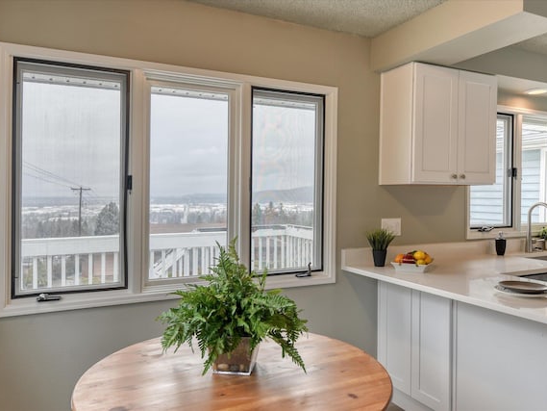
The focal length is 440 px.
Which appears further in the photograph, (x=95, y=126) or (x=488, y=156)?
(x=488, y=156)

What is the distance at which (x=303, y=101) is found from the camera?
9.27 feet

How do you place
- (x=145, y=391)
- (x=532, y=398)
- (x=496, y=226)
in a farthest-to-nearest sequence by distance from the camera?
(x=496, y=226), (x=532, y=398), (x=145, y=391)

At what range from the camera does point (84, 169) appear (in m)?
2.27

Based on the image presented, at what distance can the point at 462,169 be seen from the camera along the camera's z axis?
286 centimetres

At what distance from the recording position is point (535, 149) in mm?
3874

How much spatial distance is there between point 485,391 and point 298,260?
1265mm

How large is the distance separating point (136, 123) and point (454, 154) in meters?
1.97

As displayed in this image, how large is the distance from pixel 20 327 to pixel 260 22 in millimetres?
2086

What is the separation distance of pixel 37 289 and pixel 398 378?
2.15 meters

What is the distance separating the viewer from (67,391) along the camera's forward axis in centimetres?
219

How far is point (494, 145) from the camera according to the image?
9.71ft

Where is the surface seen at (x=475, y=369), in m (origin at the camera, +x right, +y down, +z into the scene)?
(1.05, 0.85, 2.25)

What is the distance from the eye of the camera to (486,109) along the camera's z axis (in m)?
2.93

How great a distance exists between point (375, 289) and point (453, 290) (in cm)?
88

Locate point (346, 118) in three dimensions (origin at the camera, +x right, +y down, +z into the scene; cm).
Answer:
(49, -58, 290)

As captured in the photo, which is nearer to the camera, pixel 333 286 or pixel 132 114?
pixel 132 114

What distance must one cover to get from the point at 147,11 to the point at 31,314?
1.65m

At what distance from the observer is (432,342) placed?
2.49 meters

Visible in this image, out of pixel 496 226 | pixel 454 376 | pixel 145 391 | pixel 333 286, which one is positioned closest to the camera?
pixel 145 391

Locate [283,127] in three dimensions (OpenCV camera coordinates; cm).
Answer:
(6, -50, 279)

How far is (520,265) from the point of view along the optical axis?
283 centimetres

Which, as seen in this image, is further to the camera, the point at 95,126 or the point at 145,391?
the point at 95,126
